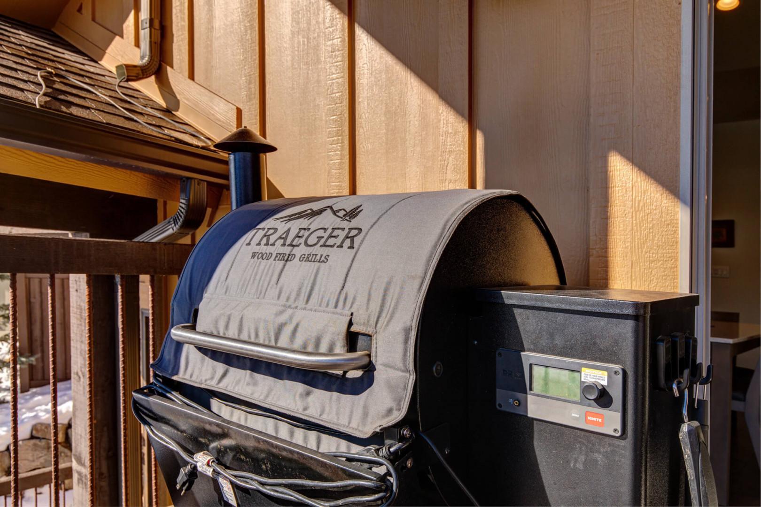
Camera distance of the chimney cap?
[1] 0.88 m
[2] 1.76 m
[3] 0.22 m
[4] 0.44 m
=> 2
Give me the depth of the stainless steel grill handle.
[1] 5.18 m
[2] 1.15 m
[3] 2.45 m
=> 2
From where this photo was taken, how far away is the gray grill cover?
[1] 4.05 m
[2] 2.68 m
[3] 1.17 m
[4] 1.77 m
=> 3
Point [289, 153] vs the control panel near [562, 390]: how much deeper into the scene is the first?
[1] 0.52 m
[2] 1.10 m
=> 2
